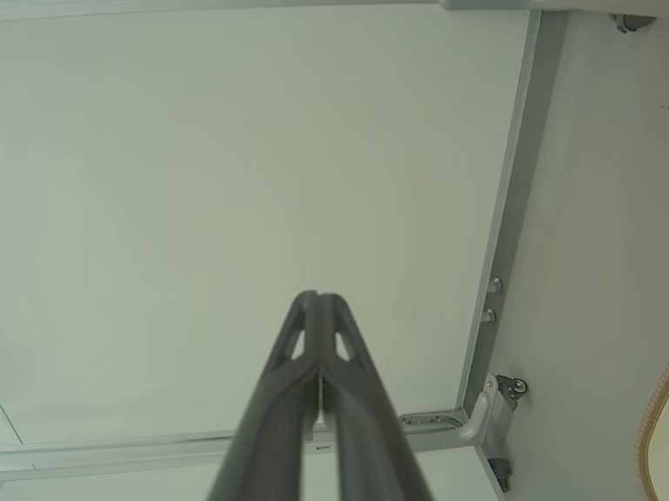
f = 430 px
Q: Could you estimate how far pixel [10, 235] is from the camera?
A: 0.780 meters
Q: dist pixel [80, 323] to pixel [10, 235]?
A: 0.230 meters
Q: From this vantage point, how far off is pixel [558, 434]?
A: 0.831 meters
